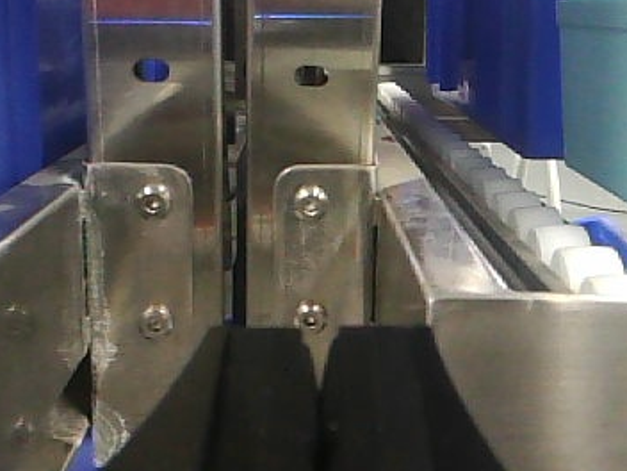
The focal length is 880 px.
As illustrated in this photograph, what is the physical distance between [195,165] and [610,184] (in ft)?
0.711

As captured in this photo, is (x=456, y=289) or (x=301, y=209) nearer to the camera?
(x=456, y=289)

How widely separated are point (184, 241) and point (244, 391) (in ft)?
0.767

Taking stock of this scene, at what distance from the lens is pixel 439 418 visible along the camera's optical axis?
0.094 meters

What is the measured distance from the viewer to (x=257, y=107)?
0.308m

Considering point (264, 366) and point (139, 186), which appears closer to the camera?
point (264, 366)

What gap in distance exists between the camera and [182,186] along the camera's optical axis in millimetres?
320

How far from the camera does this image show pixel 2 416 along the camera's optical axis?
0.249 m

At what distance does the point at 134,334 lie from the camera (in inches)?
13.49

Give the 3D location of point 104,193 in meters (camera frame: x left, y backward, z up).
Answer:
(0.076, -0.323, 0.015)

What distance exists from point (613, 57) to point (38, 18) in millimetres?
261

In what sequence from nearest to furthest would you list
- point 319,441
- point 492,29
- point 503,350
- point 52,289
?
point 319,441, point 503,350, point 52,289, point 492,29

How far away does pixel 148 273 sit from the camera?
337 mm

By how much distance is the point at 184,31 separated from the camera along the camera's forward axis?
0.299m

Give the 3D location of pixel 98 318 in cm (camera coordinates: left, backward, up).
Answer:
(8.2, -34.2, -3.1)

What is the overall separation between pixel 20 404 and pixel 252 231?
10.2 cm

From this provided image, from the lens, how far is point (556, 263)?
305mm

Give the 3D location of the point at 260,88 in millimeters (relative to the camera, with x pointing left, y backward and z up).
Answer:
(18, -306, 51)

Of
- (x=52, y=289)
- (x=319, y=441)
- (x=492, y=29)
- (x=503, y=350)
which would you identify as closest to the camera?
(x=319, y=441)

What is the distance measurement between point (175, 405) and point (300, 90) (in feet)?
0.738

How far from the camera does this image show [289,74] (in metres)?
0.307

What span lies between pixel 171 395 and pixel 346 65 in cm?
22.7

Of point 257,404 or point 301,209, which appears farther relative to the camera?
point 301,209
